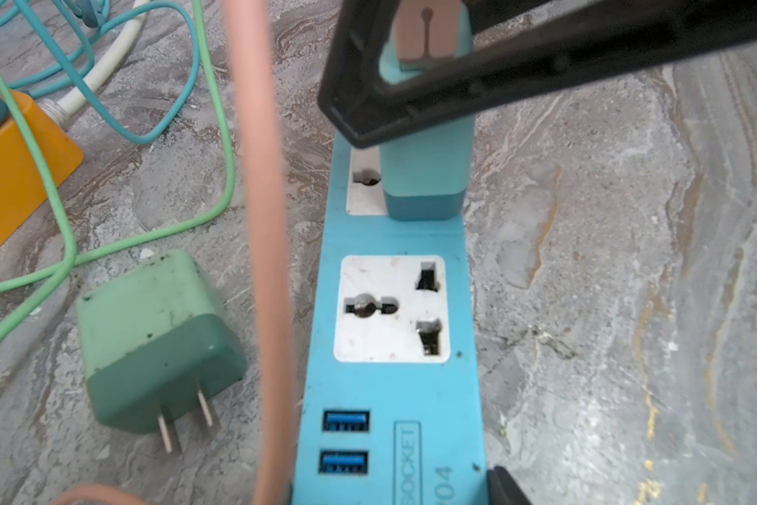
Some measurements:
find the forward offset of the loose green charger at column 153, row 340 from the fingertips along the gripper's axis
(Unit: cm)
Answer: 2.8
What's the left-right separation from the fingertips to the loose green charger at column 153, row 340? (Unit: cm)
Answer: left: 7.1
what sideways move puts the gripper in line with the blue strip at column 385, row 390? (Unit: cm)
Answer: left: 0.1
